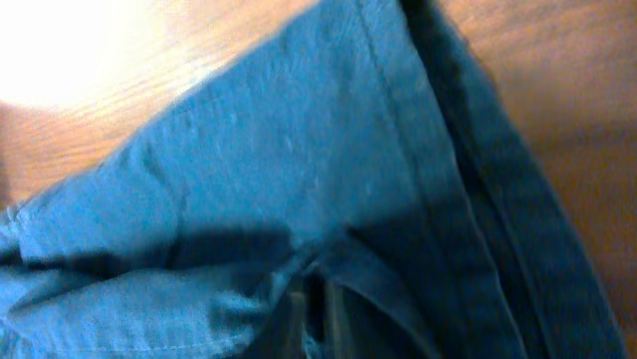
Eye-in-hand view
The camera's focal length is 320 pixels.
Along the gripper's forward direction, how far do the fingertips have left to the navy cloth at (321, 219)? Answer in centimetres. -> roughly 2.0 centimeters
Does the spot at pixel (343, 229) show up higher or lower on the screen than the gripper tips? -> higher
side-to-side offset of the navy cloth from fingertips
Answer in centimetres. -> right: 0.2 centimeters
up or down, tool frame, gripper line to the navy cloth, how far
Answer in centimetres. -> up: 1.4 centimeters
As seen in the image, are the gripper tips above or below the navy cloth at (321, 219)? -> below
